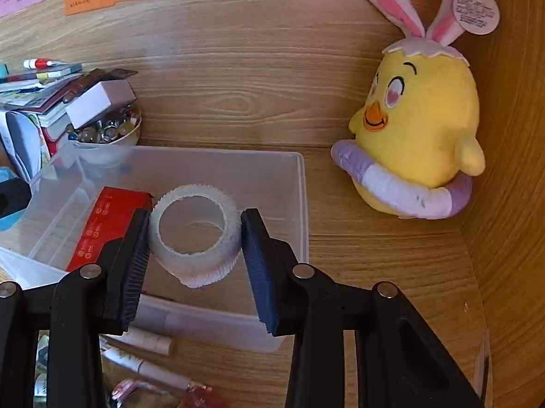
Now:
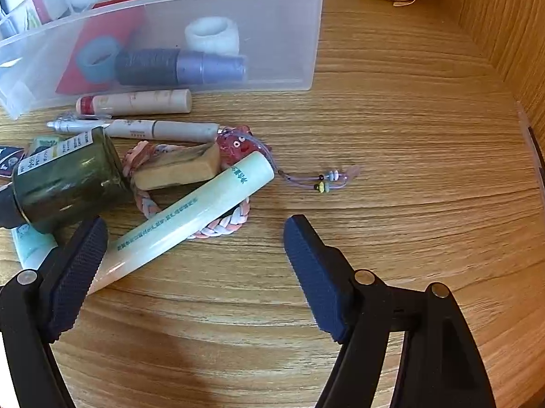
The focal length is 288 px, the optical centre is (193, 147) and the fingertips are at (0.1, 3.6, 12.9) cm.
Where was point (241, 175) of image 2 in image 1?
out of view
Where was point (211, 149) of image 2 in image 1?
out of view
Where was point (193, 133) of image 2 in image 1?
[169, 381]
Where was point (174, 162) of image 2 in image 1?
out of view
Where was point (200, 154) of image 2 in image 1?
out of view
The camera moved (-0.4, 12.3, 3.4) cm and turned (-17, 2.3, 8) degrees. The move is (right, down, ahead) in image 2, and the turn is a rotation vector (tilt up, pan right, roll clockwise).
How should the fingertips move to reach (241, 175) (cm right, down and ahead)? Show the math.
Match in image 1: out of view, so can't triangulate
Depth by eye ~ 12.1 cm
Right of the camera = (x - centre x) * depth / focal length = (241 - 193) * 12.1 / 288 = 2.0 cm
Down from the camera = (y - centre y) * depth / focal length = (175 - 147) * 12.1 / 288 = 1.2 cm
Offset = (right, down, depth) - fingertips = (2.0, 1.2, 12.1) - (0.1, 3.6, 12.9) = (1.9, -2.4, -0.8) cm
Between the fingers? no
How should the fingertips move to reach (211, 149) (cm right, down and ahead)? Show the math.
Match in image 1: out of view, so can't triangulate
Depth by eye ~ 13.3 cm
Right of the camera = (x - centre x) * depth / focal length = (211 - 193) * 13.3 / 288 = 0.8 cm
Down from the camera = (y - centre y) * depth / focal length = (149 - 147) * 13.3 / 288 = 0.1 cm
Offset = (right, down, depth) - fingertips = (0.8, 0.1, 13.3) - (0.1, 3.6, 12.9) = (0.7, -3.5, 0.4) cm
Between the fingers? no
